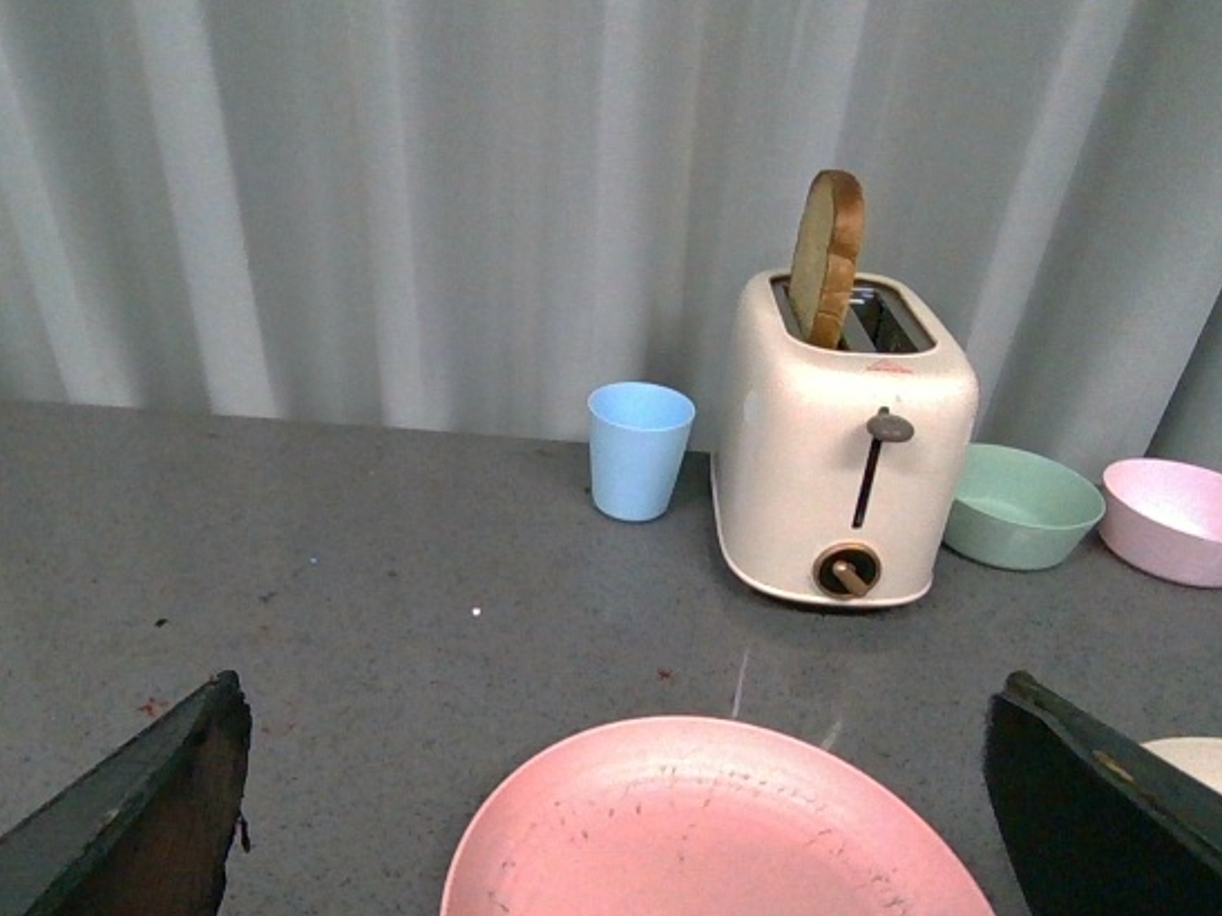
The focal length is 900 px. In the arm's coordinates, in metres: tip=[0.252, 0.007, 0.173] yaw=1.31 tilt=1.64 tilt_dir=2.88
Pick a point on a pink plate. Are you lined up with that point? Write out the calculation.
Pink plate: at (736, 894)
Spot straight below the gripper: below the picture
Error right in the picture ≈ 0.089 m
Error up in the picture ≈ 0.202 m
Picture right, in the arm's axes = (cos(yaw), sin(yaw)) = (cos(1.31), sin(1.31)) = (0.258, 0.966)
Picture up, in the arm's axes = (-sin(yaw), cos(yaw)) = (-0.966, 0.258)
Move = error right × picture right + error up × picture up = 0.089 × (0.258, 0.966) + 0.202 × (-0.966, 0.258) = (-0.172, 0.138) m
Target = tip + move = (0.252, 0.007) + (-0.172, 0.138) = (0.080, 0.145) m
Distance to move = √((-0.172)² + 0.138²) = 0.221 m
Lined up (within 0.02 m)? 0.221 ≥ 0.02, so no
